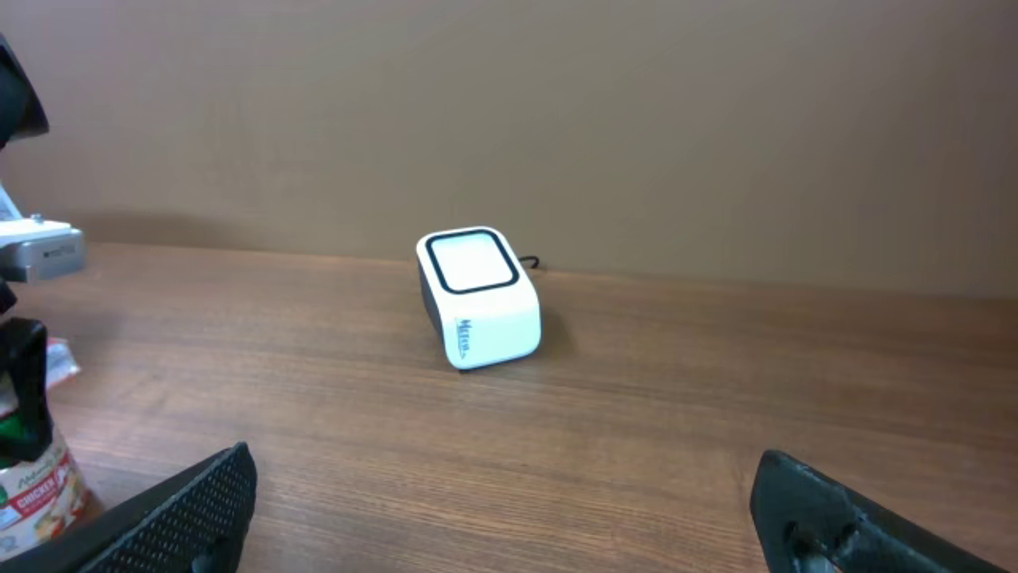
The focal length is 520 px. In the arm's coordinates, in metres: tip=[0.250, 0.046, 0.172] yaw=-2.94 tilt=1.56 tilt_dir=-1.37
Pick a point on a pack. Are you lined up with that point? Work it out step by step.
Pack: at (34, 487)
Spot straight below the gripper: below the picture
Offset right in the picture ≈ -0.263 m
Offset up in the picture ≈ 0.134 m
Picture right, in the arm's axes = (cos(yaw), sin(yaw)) = (cos(-2.94), sin(-2.94)) = (-0.980, -0.200)
Picture up, in the arm's axes = (-sin(yaw), cos(yaw)) = (0.200, -0.980)
Move = offset right · picture right + offset up · picture up = -0.263 · (-0.980, -0.200) + 0.134 · (0.200, -0.980) = (0.285, -0.079) m
Goal = tip + move = (0.250, 0.046) + (0.285, -0.079) = (0.535, -0.033) m
Length of the move = √(0.285² + (-0.079)²) = 0.296 m
Lined up (within 0.02 m)? 0.296 ≥ 0.02, so no
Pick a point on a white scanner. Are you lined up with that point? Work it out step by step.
White scanner: at (476, 298)
Spot straight below the gripper: below the picture
Offset right in the picture ≈ -0.028 m
Offset up in the picture ≈ 0.323 m
Picture right, in the arm's axes = (cos(yaw), sin(yaw)) = (cos(-2.94), sin(-2.94)) = (-0.980, -0.200)
Picture up, in the arm's axes = (-sin(yaw), cos(yaw)) = (0.200, -0.980)
Move = offset right · picture right + offset up · picture up = -0.028 · (-0.980, -0.200) + 0.323 · (0.200, -0.980) = (0.092, -0.311) m
Goal = tip + move = (0.250, 0.046) + (0.092, -0.311) = (0.342, -0.265) m
Length of the move = √(0.092² + (-0.311)²) = 0.324 m
Lined up (within 0.02 m)? 0.324 ≥ 0.02, so no
